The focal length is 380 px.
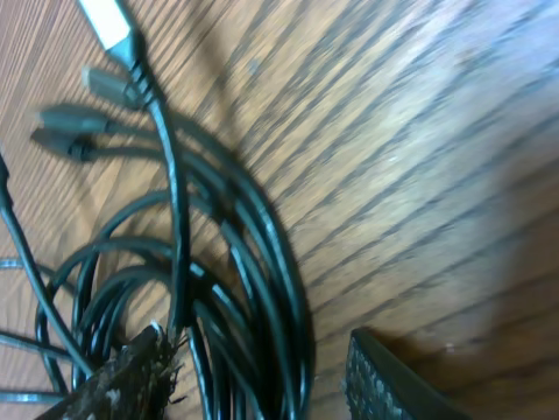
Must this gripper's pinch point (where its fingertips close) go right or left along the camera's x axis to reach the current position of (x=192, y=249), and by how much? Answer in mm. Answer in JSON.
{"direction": "left", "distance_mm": 26}

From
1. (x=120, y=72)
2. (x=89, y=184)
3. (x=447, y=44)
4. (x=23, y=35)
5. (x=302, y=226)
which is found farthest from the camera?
(x=23, y=35)

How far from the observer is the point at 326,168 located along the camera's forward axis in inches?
3.87

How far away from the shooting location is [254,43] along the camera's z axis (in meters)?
0.11

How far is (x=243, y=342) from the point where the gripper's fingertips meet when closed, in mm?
22

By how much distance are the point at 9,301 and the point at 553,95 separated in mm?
305

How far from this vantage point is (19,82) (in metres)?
0.20

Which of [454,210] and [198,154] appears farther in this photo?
[198,154]

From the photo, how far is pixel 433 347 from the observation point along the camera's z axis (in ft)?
0.28

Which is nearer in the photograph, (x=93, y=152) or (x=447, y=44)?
(x=447, y=44)

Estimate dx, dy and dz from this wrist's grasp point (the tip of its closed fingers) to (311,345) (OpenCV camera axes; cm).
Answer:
(1.3, 0.4, 1.2)

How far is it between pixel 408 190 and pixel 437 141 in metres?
0.01

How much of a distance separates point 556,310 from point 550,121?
0.04 m

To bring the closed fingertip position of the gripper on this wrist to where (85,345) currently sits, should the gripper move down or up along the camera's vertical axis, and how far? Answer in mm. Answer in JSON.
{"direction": "down", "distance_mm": 21}

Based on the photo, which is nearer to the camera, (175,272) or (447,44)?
(447,44)

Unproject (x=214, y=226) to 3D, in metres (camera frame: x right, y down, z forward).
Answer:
(-0.021, 0.006, 0.124)

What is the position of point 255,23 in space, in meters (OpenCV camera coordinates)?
(-0.007, -0.053, 0.107)

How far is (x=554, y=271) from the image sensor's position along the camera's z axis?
7.3cm

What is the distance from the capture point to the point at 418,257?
3.43 inches

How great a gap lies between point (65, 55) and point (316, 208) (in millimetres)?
149

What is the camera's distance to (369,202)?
93mm

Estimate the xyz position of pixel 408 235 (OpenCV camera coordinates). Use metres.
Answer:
(0.030, 0.006, 0.088)

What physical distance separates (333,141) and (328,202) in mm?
16

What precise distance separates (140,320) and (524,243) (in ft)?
0.46

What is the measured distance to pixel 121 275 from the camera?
14.3cm

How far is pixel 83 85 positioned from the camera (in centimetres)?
16.5

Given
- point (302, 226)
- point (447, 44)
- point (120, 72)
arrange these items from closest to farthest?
1. point (447, 44)
2. point (302, 226)
3. point (120, 72)
